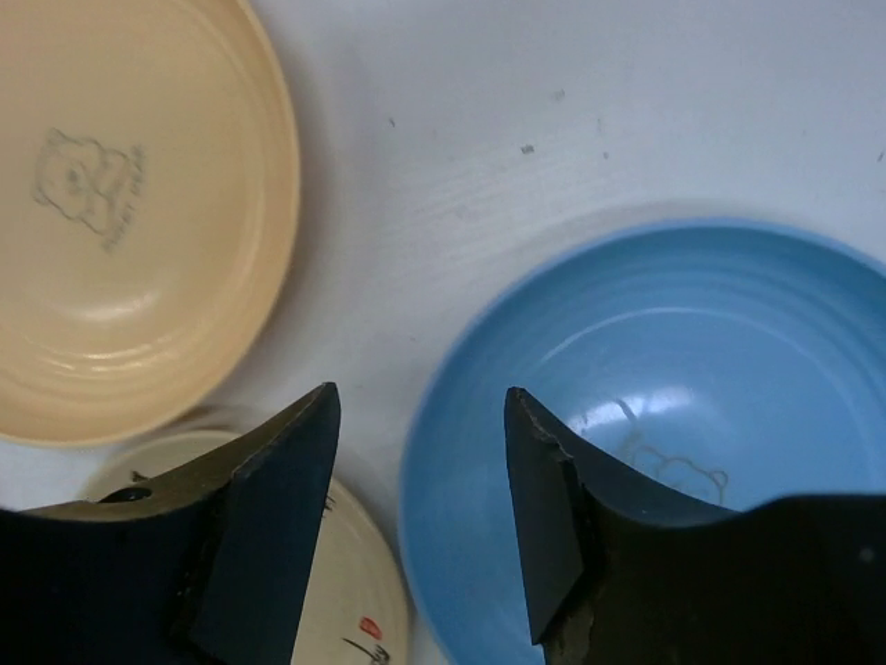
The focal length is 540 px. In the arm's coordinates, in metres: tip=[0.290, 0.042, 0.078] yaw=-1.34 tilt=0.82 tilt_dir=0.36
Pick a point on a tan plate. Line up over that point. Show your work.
Tan plate: at (148, 148)
Going straight down, the gripper lands at: (443, 377)
Offset right in the image ≈ -0.116 m
Offset up in the image ≈ 0.085 m
Image right, in the arm's axes = (cos(yaw), sin(yaw)) = (cos(-1.34), sin(-1.34)) = (0.229, -0.973)
Image up, in the arm's axes = (-sin(yaw), cos(yaw)) = (0.973, 0.229)
Move = offset right · image right + offset up · image up = -0.116 · (0.229, -0.973) + 0.085 · (0.973, 0.229) = (0.056, 0.132) m
Goal = tip + move = (0.290, 0.042) + (0.056, 0.132) = (0.346, 0.174) m
Length of the move = √(0.056² + 0.132²) = 0.143 m
Lined up before moving (within 0.02 m)? 0.143 ≥ 0.02, so no
